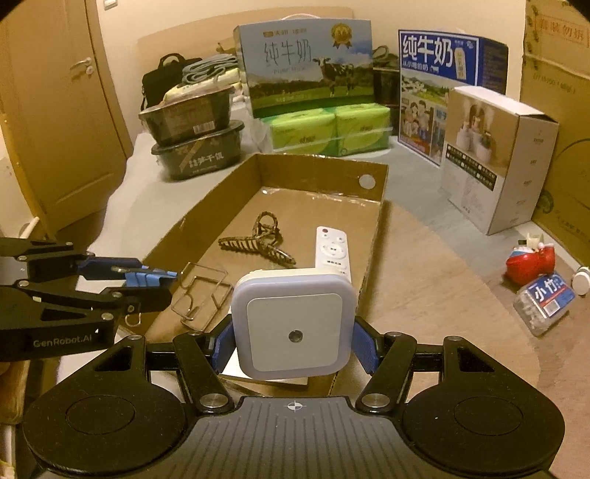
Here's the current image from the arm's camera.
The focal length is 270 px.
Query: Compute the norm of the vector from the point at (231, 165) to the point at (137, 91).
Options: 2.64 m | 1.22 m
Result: 1.22 m
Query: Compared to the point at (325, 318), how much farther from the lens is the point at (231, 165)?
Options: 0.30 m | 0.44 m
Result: 0.44 m
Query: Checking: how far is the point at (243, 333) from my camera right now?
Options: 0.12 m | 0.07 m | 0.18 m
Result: 0.12 m
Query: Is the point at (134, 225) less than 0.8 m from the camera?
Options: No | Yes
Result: Yes
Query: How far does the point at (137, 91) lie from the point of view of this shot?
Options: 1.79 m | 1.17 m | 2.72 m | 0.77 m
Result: 1.17 m
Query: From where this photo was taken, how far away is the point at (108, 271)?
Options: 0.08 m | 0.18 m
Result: 0.18 m
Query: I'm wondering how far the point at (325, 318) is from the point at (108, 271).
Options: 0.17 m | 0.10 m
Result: 0.17 m
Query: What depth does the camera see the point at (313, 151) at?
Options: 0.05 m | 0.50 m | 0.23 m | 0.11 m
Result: 0.50 m
